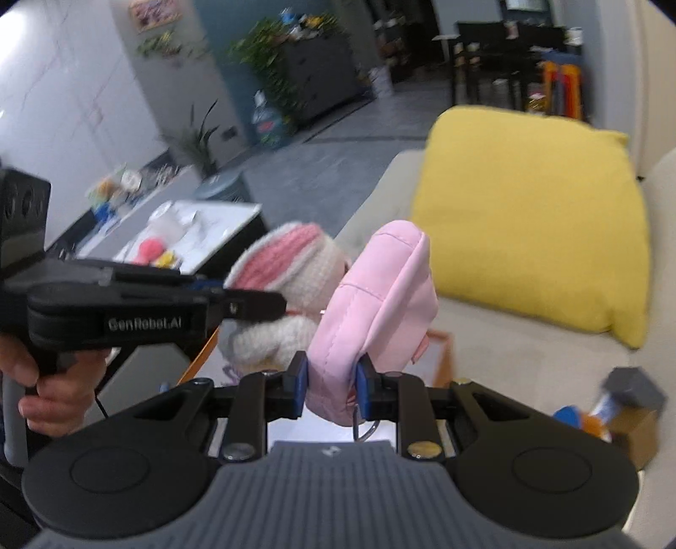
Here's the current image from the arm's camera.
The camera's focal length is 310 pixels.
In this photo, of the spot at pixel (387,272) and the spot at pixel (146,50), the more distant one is the spot at pixel (146,50).
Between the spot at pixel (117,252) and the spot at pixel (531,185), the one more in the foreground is the spot at pixel (531,185).
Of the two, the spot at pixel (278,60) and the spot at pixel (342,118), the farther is the spot at pixel (342,118).
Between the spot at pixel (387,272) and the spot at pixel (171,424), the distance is 0.10 metres.
